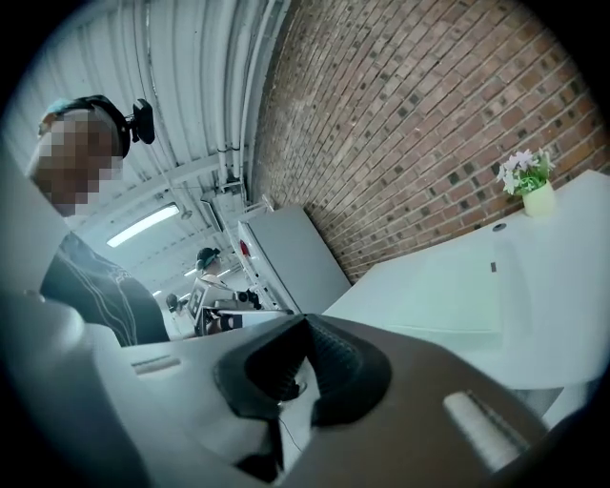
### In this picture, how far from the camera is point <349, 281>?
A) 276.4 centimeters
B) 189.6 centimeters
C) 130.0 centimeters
C)

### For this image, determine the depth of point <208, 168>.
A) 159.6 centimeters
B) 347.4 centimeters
A)

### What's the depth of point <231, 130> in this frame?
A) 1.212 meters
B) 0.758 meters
A)

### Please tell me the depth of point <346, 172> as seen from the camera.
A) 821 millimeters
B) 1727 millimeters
A)

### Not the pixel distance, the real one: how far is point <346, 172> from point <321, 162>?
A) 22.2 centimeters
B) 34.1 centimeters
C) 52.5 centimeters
A)

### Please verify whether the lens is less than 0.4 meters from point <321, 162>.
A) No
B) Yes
A)

